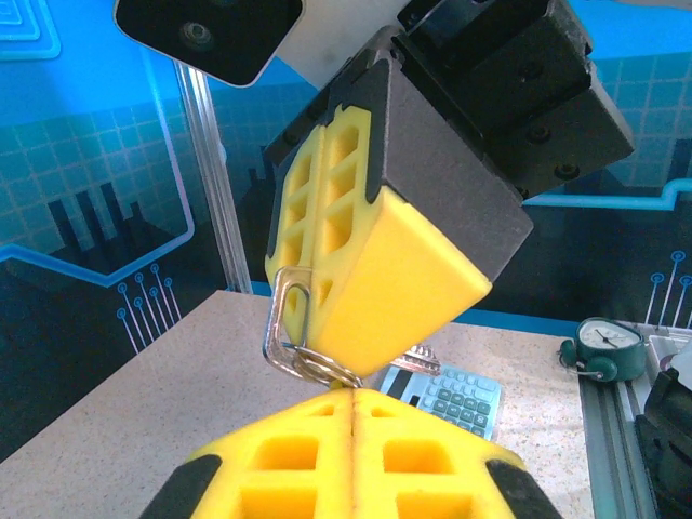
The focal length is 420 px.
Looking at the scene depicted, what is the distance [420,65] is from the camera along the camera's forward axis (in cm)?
11.0

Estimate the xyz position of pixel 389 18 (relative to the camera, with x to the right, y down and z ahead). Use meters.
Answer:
(0.013, -0.072, 0.126)

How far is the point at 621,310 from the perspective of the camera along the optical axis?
0.679 meters

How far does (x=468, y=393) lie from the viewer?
55.9cm

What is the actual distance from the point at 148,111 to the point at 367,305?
769 mm

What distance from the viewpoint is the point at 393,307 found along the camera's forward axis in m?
0.088

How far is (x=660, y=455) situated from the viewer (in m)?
0.436

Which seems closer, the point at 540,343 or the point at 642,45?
the point at 642,45

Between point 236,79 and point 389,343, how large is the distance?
0.306ft

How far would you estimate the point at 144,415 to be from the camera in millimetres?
604

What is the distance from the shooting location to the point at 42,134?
57.1 centimetres

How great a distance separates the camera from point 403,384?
566mm

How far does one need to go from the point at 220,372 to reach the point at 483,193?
0.650m

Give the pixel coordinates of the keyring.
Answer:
[305, 367]

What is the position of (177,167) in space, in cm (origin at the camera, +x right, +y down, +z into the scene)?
(-31.8, -17.4, 79.2)

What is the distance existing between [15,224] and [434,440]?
0.664m

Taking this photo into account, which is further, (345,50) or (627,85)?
(627,85)
